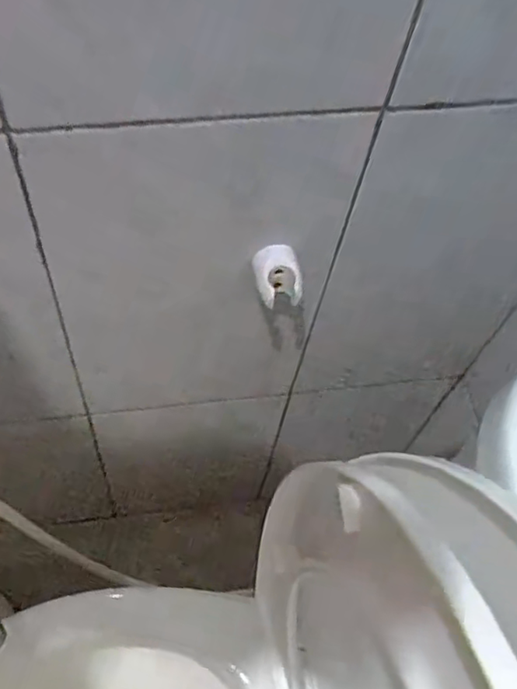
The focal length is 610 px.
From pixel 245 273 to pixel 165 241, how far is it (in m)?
0.094

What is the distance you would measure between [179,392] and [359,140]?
0.384 metres

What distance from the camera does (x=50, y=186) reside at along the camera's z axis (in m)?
0.455

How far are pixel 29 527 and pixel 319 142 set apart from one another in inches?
22.75

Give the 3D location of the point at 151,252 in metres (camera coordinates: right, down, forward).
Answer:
(-0.092, -0.078, 0.516)

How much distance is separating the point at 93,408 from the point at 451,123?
479 millimetres

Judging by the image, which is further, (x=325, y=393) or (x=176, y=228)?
(x=325, y=393)

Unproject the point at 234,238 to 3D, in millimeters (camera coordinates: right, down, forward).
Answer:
(-23, -88, 516)

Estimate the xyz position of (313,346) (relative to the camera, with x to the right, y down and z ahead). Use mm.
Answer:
(61, 3, 726)

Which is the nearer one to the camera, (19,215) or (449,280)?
(19,215)

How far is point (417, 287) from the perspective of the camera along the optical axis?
0.645 m

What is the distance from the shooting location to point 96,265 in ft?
1.711

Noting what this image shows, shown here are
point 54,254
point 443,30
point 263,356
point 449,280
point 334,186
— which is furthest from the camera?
point 263,356

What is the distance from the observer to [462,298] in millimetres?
650

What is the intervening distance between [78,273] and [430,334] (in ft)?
1.270

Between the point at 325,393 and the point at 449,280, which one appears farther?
the point at 325,393

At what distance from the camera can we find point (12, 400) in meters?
0.556

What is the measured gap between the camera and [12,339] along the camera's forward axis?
520 millimetres

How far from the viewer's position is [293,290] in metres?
0.517

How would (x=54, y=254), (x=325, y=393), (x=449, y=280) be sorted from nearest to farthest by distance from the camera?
(x=54, y=254) → (x=449, y=280) → (x=325, y=393)

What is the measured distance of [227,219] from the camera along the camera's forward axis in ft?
1.614

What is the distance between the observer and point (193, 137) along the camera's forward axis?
414mm

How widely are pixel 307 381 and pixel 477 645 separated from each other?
56.4 cm
